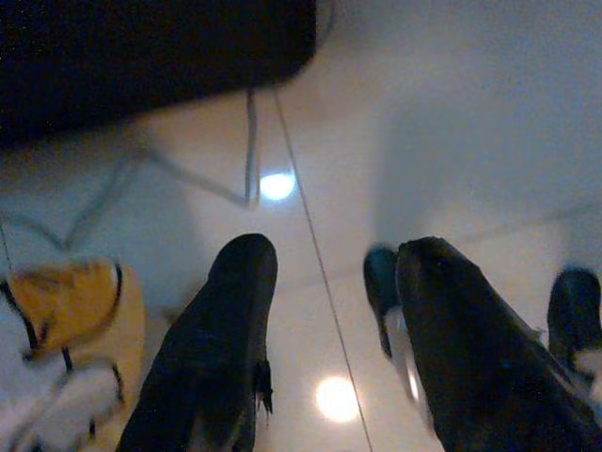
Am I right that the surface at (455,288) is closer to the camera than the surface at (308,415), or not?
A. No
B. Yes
B
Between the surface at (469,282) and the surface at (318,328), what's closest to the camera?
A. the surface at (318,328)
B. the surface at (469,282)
B
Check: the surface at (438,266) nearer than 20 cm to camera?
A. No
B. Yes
B
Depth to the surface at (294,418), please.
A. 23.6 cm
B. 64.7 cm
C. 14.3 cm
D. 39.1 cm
B
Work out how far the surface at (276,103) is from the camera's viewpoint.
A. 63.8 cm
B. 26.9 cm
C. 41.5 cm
A
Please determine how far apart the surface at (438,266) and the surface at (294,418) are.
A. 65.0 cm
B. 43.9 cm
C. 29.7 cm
A
